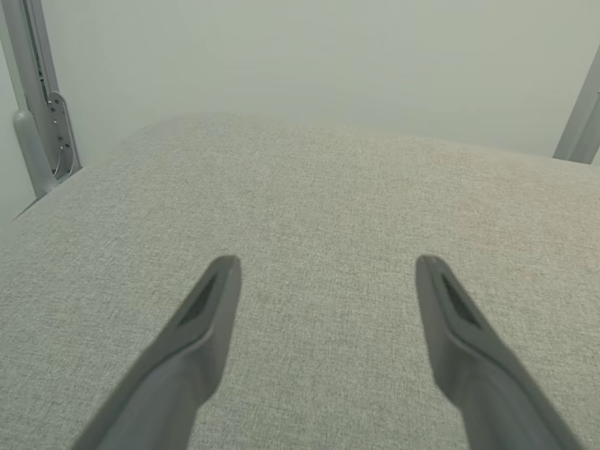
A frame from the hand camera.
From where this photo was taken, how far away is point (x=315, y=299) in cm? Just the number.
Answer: 26.7
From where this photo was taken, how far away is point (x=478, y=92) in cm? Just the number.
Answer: 76.2
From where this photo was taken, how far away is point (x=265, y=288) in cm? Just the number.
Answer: 27.2
